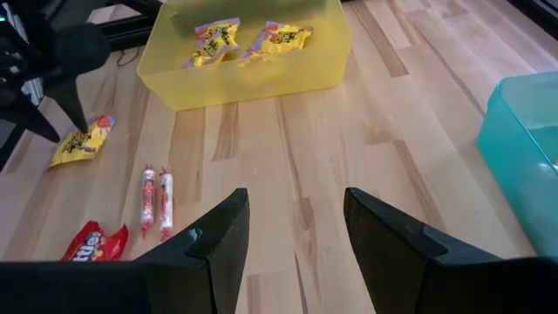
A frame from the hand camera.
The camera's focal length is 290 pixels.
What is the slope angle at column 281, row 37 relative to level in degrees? 3
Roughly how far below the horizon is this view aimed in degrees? 54
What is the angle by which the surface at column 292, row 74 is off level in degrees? 88
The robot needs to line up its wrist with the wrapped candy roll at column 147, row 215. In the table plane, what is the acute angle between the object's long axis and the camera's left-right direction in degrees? 76
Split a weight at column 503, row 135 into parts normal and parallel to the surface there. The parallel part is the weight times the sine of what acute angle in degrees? 83
